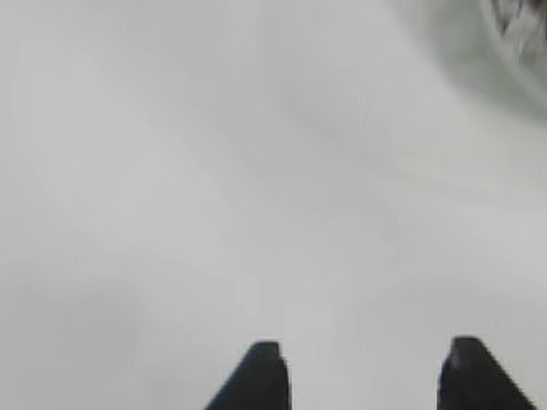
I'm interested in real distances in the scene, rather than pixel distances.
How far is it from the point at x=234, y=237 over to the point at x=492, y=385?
roughly 6.4 inches

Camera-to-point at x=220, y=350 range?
10.2 inches, roughly.

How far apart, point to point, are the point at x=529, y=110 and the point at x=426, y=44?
1.6 inches

